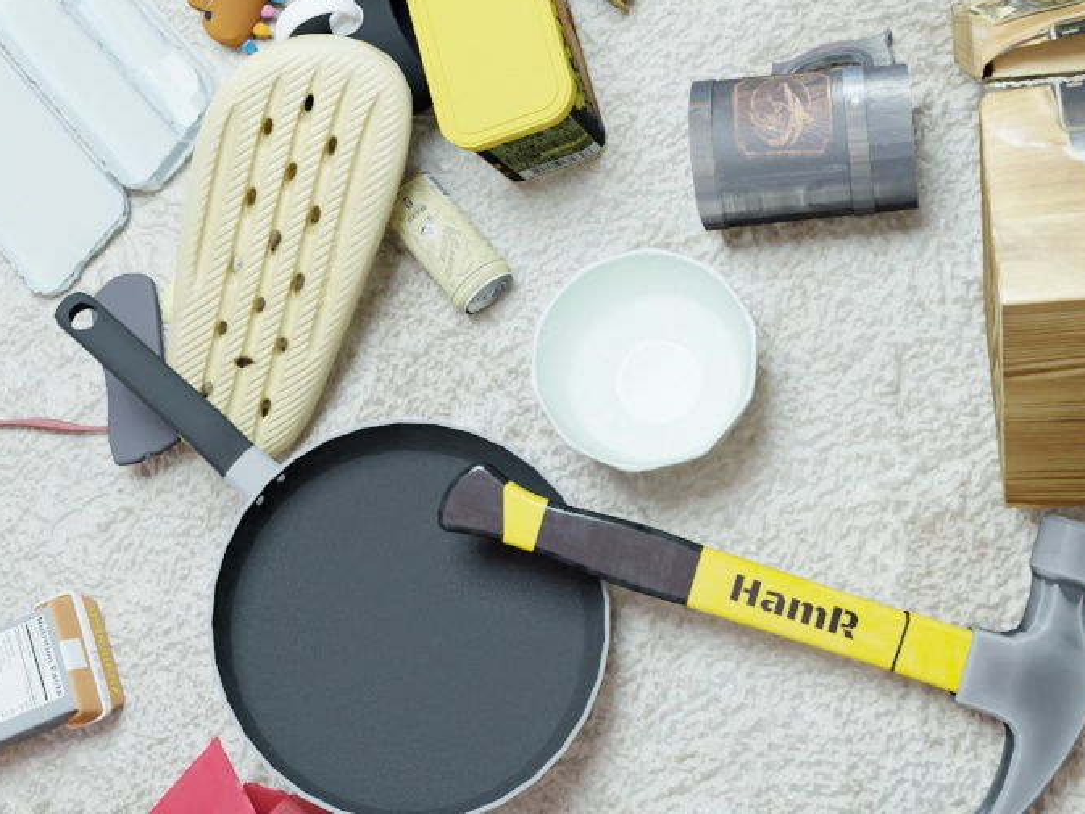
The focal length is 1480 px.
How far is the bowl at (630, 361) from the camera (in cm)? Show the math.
Edge pixels: (531, 360), (757, 360)
True span across the view ~ 11.8 cm
Span in pixels = 757 - 531 = 226 px
Distance = focal length * true span / span in pixels = 1480 * 11.8 / 226 = 77.3 cm
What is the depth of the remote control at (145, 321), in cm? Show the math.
Edge pixels: (120, 274), (146, 460)
True span across the view ~ 11.4 cm
Span in pixels = sqrt((146 - 120)**2 + (460 - 274)**2) = 188 px
Distance = focal length * true span / span in pixels = 1480 * 11.4 / 188 = 89.7 cm
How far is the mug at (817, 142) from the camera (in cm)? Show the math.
Edge pixels: (690, 151), (914, 122)
True span across the view ~ 11.8 cm
Span in pixels = sqrt((914 - 690)**2 + (151 - 122)**2) = 226 px
Distance = focal length * true span / span in pixels = 1480 * 11.8 / 226 = 77.3 cm
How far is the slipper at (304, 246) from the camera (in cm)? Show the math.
Edge pixels: (355, 38), (230, 420)
True span across the view ~ 22.8 cm
Span in pixels = sqrt((355 - 230)**2 + (420 - 38)**2) = 402 px
Distance = focal length * true span / span in pixels = 1480 * 22.8 / 402 = 83.9 cm
